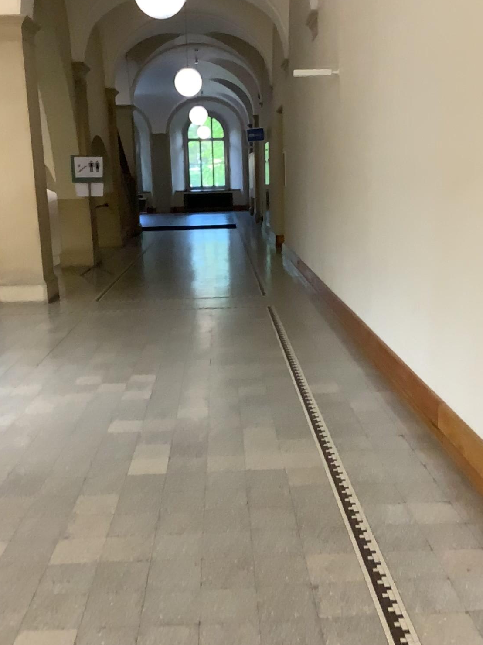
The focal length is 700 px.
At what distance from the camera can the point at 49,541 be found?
2.87 meters

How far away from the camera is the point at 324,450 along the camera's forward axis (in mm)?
3755

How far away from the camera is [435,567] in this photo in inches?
103

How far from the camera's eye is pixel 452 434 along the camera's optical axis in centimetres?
354

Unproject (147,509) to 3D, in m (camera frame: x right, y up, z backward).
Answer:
(-0.42, -0.83, -3.14)

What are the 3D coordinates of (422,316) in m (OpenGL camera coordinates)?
(1.08, 0.04, -4.15)

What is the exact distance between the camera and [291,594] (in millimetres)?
2489

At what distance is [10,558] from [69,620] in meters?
0.51

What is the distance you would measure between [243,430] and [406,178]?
6.12ft

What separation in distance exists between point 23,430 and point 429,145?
2.85 meters

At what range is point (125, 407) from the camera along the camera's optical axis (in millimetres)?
4488

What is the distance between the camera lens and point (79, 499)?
3241mm

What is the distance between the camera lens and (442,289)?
376 centimetres

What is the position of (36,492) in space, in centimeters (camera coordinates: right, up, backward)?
(-97, -81, -332)

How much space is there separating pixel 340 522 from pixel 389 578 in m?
0.45

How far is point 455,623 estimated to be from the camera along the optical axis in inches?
90.1
